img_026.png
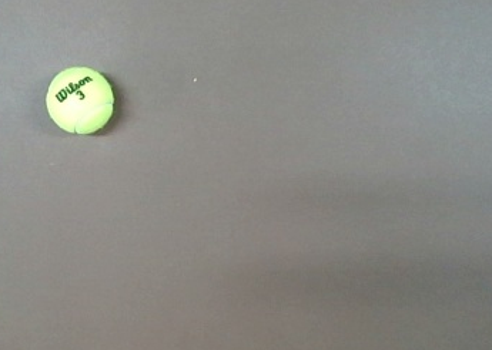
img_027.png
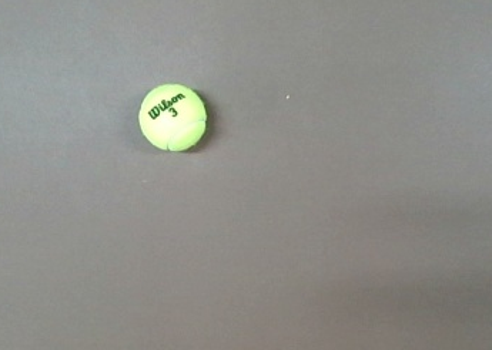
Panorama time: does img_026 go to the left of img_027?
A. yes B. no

B

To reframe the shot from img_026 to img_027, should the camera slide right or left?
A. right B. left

B

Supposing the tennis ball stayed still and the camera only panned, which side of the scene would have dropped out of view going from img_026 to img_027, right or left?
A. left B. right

B

